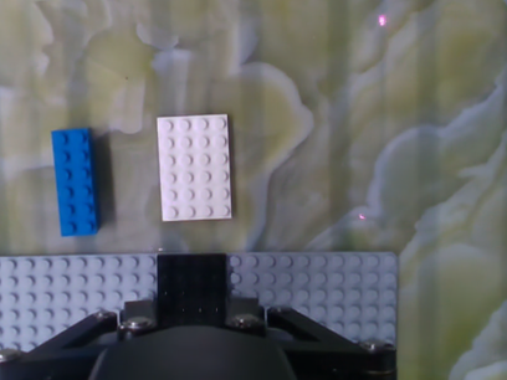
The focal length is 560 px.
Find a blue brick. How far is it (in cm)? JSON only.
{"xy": [77, 200], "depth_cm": 25.1}
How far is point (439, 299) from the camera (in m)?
0.268
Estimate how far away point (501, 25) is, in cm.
25.5
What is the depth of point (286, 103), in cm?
25.7
